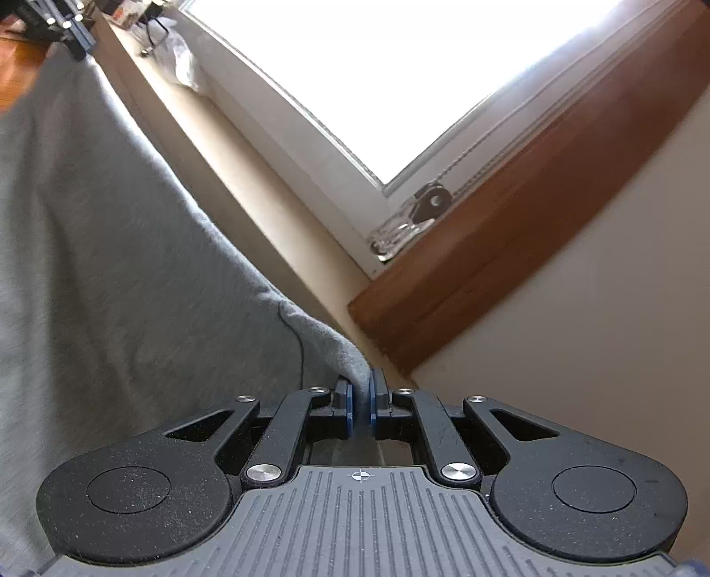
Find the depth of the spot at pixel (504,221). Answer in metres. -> 0.204 metres from the camera.
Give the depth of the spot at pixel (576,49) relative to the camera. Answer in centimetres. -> 24.4 centimetres from the camera.
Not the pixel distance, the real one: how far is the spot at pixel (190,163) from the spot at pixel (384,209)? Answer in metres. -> Best guess: 0.196 metres.
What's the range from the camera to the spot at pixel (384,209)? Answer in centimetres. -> It's about 33.8 centimetres away.
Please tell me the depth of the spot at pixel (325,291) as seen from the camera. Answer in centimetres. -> About 25.4 centimetres.
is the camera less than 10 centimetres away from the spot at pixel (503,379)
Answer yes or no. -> no
